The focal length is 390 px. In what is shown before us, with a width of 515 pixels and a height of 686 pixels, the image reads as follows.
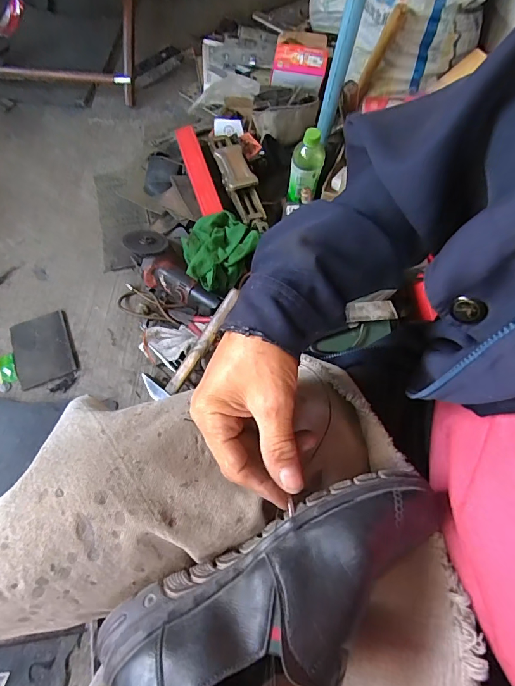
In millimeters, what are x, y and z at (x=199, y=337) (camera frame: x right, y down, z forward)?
(-112, -12, 732)

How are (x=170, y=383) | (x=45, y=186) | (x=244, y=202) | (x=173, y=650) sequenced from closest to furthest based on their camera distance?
(x=173, y=650)
(x=170, y=383)
(x=244, y=202)
(x=45, y=186)

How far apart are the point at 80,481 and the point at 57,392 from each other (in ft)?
1.69

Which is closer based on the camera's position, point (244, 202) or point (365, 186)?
point (365, 186)

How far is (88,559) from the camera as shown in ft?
0.82

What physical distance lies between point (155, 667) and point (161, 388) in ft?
1.70

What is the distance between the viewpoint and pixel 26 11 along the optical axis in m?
1.00

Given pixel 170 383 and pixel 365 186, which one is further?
pixel 170 383

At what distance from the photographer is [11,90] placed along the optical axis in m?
0.94

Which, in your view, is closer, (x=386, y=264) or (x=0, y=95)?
(x=386, y=264)

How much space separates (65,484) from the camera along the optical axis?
264 millimetres

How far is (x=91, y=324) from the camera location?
78.5 centimetres

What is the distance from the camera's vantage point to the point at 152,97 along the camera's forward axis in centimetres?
101.6

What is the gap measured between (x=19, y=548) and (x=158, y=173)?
84.6 cm

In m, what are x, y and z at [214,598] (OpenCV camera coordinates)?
(-0.028, 0.157, 0.247)

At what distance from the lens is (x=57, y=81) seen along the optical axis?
3.110 feet

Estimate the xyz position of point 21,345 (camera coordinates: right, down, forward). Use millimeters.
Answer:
(-460, 4, 729)

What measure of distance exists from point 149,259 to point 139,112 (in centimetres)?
51.0

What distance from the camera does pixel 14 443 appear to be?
656 millimetres

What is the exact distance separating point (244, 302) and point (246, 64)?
3.223ft

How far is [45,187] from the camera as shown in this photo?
0.89 meters

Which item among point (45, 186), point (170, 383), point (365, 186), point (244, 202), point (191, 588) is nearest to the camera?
point (191, 588)

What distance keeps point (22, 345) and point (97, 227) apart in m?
0.32
